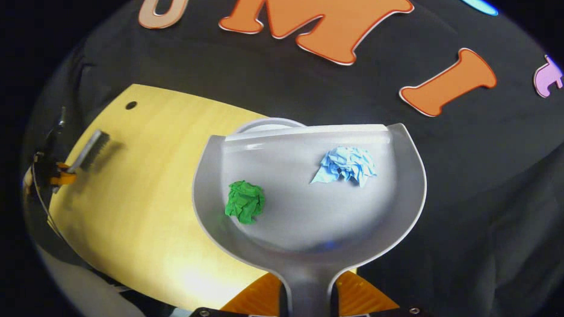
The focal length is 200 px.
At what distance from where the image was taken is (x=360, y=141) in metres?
0.168

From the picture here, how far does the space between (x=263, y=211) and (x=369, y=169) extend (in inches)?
3.77

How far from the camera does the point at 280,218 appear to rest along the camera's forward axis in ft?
0.486

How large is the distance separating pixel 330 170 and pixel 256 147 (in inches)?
2.78

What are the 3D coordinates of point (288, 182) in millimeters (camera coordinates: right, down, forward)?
(6, 22, 163)

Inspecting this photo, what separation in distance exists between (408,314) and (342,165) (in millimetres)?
129

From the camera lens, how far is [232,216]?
0.152 m

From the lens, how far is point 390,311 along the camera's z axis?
0.048 meters

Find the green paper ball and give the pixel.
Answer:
(245, 201)

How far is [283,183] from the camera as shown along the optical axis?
16.3cm

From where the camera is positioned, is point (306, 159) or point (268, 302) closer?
point (268, 302)

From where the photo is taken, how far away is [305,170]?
0.166 metres

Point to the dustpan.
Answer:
(309, 214)

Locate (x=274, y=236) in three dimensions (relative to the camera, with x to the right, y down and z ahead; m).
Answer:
(-0.006, 0.066, 0.140)

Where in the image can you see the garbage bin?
(271, 124)

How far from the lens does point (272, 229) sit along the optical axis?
143 mm

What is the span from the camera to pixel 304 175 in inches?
6.45

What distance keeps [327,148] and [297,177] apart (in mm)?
40

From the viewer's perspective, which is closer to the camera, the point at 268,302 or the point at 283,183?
the point at 268,302
